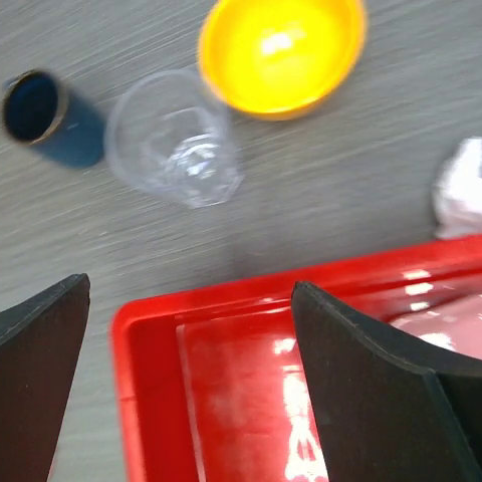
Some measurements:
Which way is the dark blue mug, left or right of the gripper jaws? Left, judging by the image.
Can you confirm the jaws are lined up with the orange bowl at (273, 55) to within 1.7 inches? Write 1 for yes and 0 for no. 0
